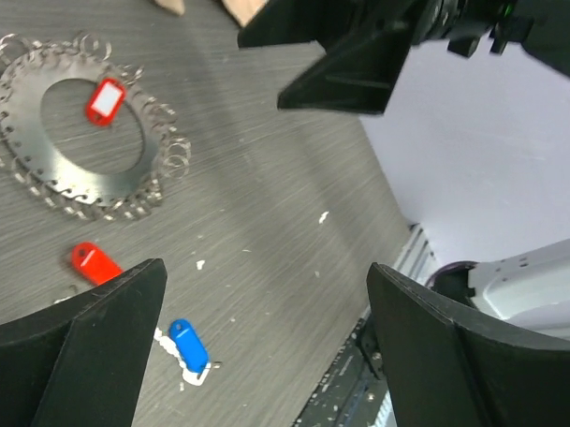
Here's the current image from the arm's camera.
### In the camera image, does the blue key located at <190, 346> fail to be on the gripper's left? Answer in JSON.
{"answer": "no"}

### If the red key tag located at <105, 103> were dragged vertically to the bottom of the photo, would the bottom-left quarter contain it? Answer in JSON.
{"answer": "yes"}

